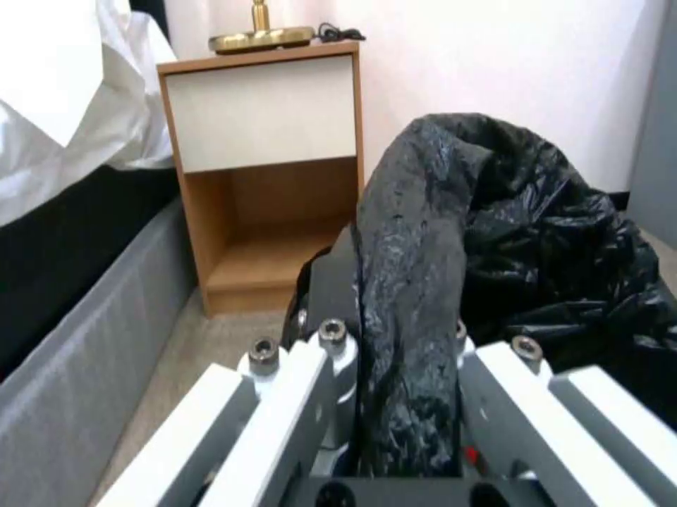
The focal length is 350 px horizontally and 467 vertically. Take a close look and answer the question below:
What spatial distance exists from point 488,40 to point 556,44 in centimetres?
18.9

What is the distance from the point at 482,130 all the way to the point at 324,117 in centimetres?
56.3

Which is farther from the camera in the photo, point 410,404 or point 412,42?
point 412,42

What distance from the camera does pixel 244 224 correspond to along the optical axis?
1.091 meters

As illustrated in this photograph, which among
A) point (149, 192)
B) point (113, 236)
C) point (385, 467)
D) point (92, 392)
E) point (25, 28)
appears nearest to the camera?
point (385, 467)

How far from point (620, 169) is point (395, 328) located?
51.01 inches

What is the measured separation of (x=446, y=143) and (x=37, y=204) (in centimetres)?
55.0

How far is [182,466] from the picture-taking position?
0.064m

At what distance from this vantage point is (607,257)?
0.647 ft

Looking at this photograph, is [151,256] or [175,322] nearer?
[151,256]

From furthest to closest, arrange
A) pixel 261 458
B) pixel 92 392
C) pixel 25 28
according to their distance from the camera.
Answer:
pixel 92 392, pixel 25 28, pixel 261 458

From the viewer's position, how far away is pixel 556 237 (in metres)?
0.191

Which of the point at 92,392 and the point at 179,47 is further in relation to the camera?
the point at 179,47

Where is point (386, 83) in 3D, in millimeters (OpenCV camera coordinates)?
(139, -361, 986)

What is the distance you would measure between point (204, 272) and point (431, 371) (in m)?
0.812

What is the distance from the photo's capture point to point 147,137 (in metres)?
0.732

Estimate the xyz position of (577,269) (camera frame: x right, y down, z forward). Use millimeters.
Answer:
(138, 8, 198)

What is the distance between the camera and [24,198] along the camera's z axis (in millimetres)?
433

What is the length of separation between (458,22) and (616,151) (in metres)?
0.577

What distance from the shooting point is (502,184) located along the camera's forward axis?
0.593ft

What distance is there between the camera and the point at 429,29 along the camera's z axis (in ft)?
3.089

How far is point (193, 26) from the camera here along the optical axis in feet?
3.080

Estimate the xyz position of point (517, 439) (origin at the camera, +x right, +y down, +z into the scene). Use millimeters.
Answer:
(37, 29, 71)
